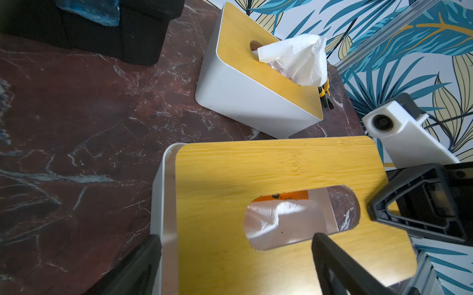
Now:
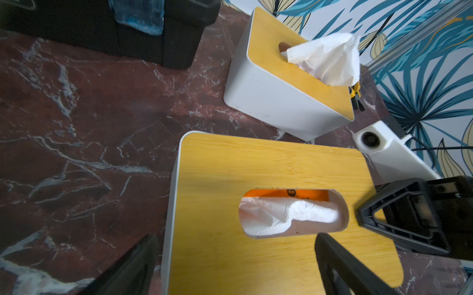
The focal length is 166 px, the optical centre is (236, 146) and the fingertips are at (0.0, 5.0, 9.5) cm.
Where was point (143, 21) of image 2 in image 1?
[94, 9]
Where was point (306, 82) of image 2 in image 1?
[278, 82]
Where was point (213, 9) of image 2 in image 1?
[176, 1]
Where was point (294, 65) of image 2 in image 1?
[265, 65]
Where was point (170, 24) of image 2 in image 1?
[128, 15]
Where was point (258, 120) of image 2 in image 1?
[232, 120]
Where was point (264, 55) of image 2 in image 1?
[235, 53]
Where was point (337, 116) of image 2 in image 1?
[307, 115]
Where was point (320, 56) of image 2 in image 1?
[290, 56]
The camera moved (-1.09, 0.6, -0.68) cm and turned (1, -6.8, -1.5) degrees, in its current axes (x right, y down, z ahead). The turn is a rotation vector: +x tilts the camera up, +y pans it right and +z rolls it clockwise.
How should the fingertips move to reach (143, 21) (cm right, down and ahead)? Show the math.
In image 1: (94, 9)
Lens distortion: small, but non-square pixels can throw off triangulation
Estimated depth ≈ 17.9 cm
Right of the camera ≈ -10.0 cm
Down from the camera ≈ -12.7 cm
Offset = (right, down, depth) − fingertips = (-10.0, -12.7, 17.9) − (0.0, 5.0, 9.5) = (-10.0, -17.7, 8.4) cm
Would the fingertips close on that exact spot? no
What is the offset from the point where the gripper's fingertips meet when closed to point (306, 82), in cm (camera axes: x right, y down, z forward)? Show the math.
In image 1: (278, 82)
Lens distortion: small
Corrected for the turn = (278, 82) rotated by (-1, 6.8, 1.5) degrees = (301, 84)
Parallax in x = 301 − 306 = -5 px, too small to triangulate
Estimated depth ≈ 25.0 cm
Right of the camera ≈ 10.7 cm
Down from the camera ≈ -9.1 cm
Offset = (right, down, depth) − fingertips = (10.7, -9.1, 25.0) − (0.0, 5.0, 9.5) = (10.7, -14.1, 15.5) cm
Would the fingertips close on that exact spot? no
